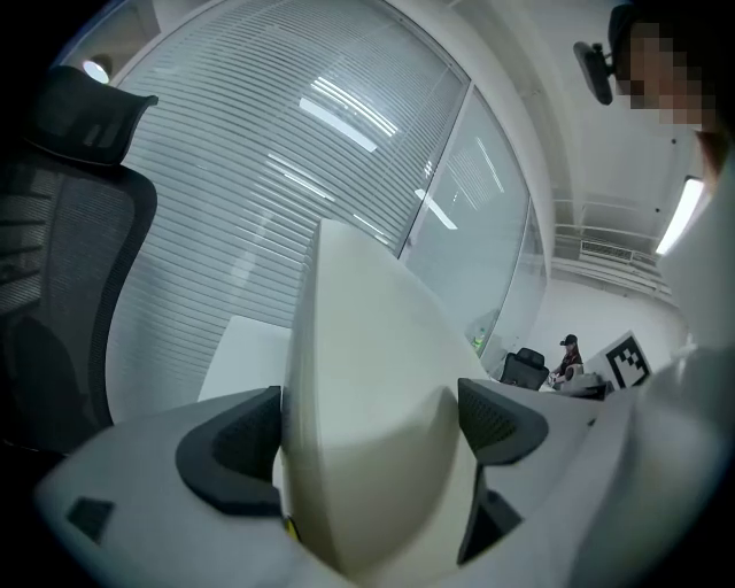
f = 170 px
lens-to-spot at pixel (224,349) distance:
8.6 inches
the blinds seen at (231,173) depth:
11.1 inches
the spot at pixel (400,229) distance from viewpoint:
21.6 inches
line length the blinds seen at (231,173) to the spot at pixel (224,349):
14.9 inches
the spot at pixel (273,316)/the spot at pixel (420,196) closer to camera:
the spot at pixel (273,316)
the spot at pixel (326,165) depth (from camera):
15.2 inches
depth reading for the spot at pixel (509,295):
44.6 inches
